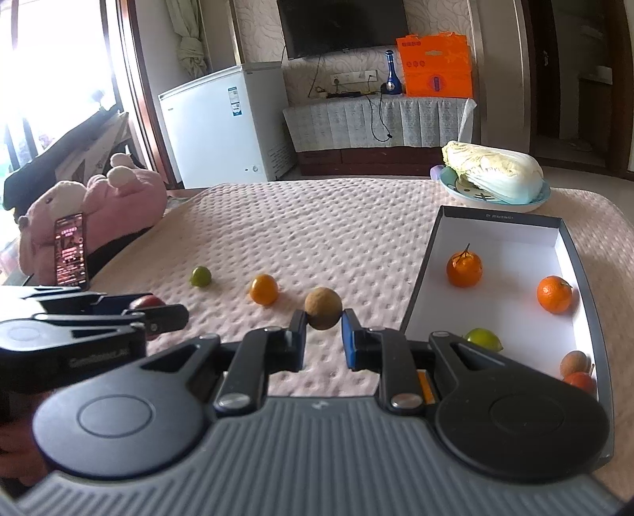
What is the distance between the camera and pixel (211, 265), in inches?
Roughly 16.3 in.

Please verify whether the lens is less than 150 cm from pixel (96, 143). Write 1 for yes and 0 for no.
1

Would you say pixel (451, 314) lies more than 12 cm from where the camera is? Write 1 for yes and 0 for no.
1

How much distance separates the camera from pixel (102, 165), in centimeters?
The camera is 100.9 cm from pixel (102, 165).

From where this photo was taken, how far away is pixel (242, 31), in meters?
Its depth is about 1.957 m.

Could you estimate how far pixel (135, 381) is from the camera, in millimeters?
The camera is 54 mm from pixel (135, 381).

